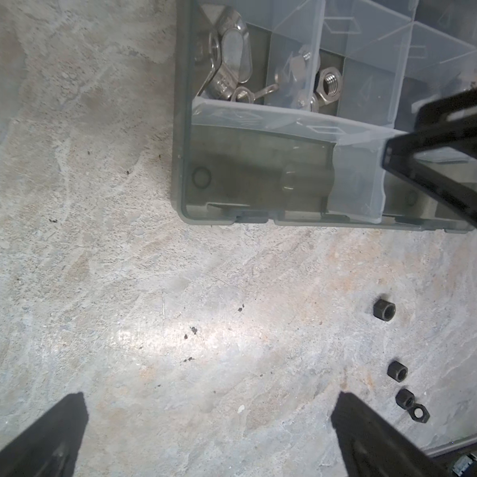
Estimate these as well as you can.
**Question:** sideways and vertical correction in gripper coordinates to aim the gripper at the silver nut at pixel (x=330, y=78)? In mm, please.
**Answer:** The sideways and vertical offset from the gripper's axis to the silver nut at pixel (x=330, y=78) is 103 millimeters right and 110 millimeters up.

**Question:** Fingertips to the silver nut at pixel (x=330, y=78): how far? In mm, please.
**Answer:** The silver nut at pixel (x=330, y=78) is 246 millimeters away.

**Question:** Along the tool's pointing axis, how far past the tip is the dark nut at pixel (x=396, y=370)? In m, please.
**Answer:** 0.175 meters ahead.

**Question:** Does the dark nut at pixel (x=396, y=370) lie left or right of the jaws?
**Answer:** Right, judging by the image.

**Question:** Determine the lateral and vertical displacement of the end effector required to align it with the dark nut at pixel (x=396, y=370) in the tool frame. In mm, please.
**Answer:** To center the dark nut at pixel (x=396, y=370) on the tool axis, the gripper moves 240 millimeters right and 188 millimeters down.

